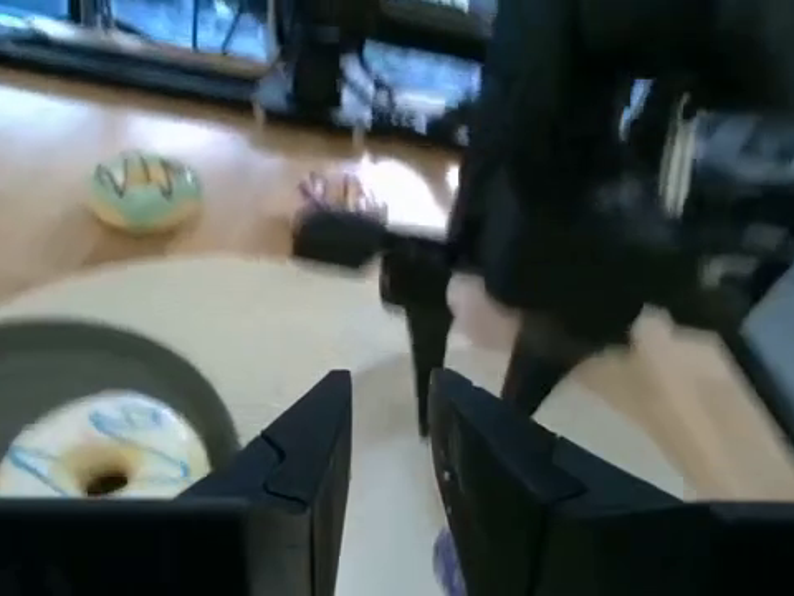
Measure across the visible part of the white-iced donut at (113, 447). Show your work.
Physical size: about 7.6 cm
Edges: (12, 444), (202, 444)
Size in pixels = 202 - 12 = 190 px
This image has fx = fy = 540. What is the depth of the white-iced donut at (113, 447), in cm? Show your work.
Distance = focal length * physical size / size in pixels = 540 * 7.6 / 190 = 21.6 cm
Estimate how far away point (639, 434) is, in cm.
28.8
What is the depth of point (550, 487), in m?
0.06
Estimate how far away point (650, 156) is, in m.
0.57
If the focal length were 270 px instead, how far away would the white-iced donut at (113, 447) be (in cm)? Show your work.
Distance = focal length * physical size / size in pixels = 270 * 7.6 / 190 = 10.8 cm
